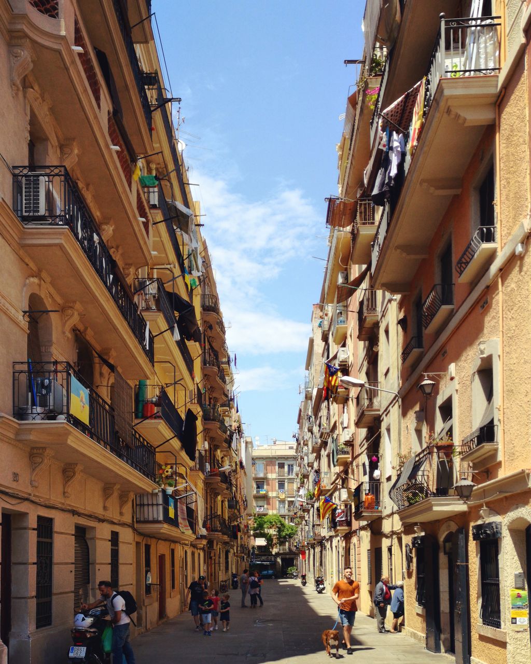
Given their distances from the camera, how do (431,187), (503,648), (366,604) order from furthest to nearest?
(366,604) → (431,187) → (503,648)

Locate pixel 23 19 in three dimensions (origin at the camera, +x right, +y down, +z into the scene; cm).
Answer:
(-342, -441, 1188)

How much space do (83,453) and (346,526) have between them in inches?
941

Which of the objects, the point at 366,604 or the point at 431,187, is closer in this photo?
the point at 431,187

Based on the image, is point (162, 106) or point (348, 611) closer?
point (348, 611)

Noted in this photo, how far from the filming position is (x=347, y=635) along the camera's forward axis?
1764cm

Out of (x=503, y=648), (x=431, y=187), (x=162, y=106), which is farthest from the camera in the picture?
(x=162, y=106)

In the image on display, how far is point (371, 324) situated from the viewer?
27344 millimetres

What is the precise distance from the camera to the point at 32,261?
12.9 metres

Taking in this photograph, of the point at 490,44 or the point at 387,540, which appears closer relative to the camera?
the point at 490,44

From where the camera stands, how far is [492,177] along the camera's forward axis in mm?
13547

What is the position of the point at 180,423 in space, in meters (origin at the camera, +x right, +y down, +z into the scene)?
(-2.93, 3.15, 29.11)

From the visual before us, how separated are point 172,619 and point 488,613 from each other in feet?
60.0

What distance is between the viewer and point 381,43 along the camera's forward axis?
1912 centimetres

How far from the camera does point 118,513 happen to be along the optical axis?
20141mm

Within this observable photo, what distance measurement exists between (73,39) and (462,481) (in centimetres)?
925

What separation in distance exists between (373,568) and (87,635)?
16.6 metres

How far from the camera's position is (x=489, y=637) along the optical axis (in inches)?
515

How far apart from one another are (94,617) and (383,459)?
14.4 m

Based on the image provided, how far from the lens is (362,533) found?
31.2 metres

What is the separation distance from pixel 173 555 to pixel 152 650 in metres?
12.4

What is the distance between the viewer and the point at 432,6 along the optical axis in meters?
15.0

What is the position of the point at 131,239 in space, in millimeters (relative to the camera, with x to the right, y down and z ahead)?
(-3031, -2090, 19109)
